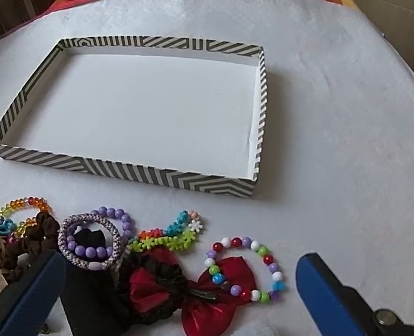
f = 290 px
If I'm looking through this camera, how far away is the spot at (112, 71)?
=> 16.1 in
If I drew a straight line from the black pouch located at (95, 313) to the striped shallow tray located at (124, 175), how long would it be?
=> 5.7 in
Checking: how far is the striped shallow tray located at (124, 175) from my camera right now?
=> 11.6 in
The black pouch located at (95, 313) is how far from the camera?
=> 7.8 in
Check whether the distance from the camera to the red bow located at (219, 304) exceeds 4 in. Return a boolean.
=> True
Can you tell how far the spot at (99, 80) is from the camera?
=> 15.7 in
distance camera the spot at (255, 174)
=> 11.0 in
